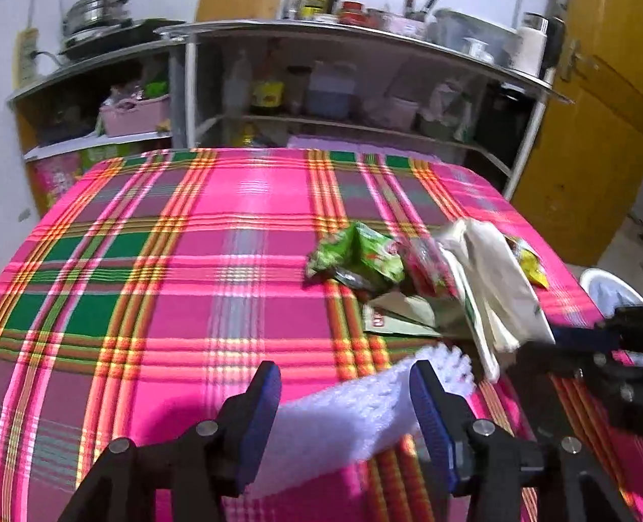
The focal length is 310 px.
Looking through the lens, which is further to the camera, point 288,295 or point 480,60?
point 480,60

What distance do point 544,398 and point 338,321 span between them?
0.145m

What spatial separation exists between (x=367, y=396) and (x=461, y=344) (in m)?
0.094

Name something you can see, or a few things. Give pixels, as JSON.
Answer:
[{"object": "white foam mesh sleeve", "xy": [351, 414]}]

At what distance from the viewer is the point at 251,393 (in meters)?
0.091

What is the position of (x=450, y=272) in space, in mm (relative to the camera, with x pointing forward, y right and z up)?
(155, 68, -6)

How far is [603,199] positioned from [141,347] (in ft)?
5.525

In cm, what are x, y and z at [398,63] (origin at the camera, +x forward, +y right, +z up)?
(103.0, 28.4, 79.6)

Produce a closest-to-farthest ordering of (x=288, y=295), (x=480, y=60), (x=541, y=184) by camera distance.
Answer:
(x=288, y=295)
(x=480, y=60)
(x=541, y=184)

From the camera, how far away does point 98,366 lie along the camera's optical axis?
0.455 ft

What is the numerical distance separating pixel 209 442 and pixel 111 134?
0.983 meters

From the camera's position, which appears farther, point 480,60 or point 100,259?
point 480,60

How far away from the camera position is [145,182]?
12.23 inches

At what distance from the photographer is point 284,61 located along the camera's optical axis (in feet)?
3.056

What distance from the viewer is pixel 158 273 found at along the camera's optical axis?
0.202 m

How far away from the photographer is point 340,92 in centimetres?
97.1

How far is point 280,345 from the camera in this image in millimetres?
168

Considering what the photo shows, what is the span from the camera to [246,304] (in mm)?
190
